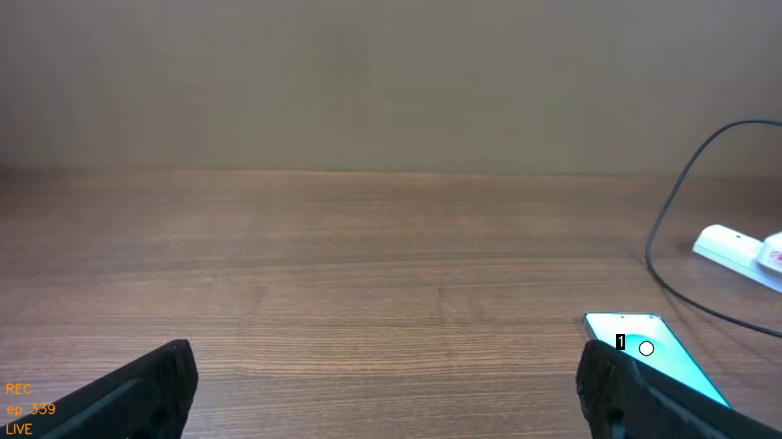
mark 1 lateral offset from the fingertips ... Right by 8.2 inches.
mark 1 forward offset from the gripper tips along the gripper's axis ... 6.8 inches.
